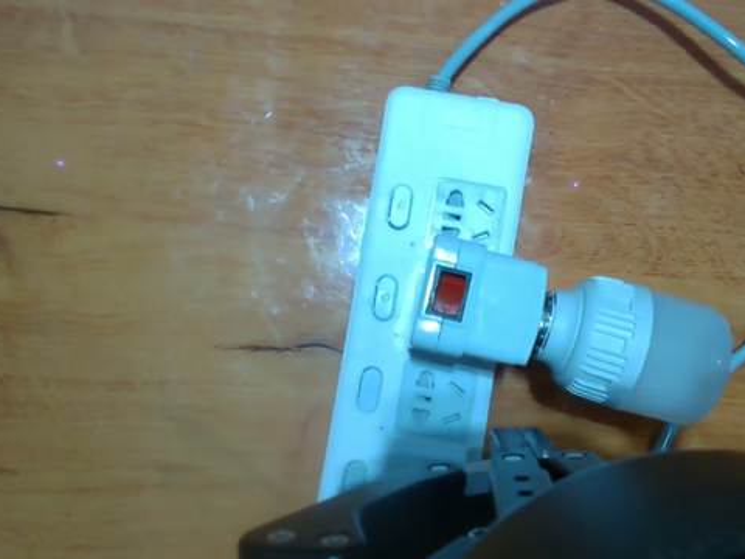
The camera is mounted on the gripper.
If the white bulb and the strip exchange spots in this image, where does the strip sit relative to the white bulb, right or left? right
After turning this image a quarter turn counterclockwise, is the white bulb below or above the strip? above
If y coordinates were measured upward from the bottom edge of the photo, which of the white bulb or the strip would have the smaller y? the white bulb
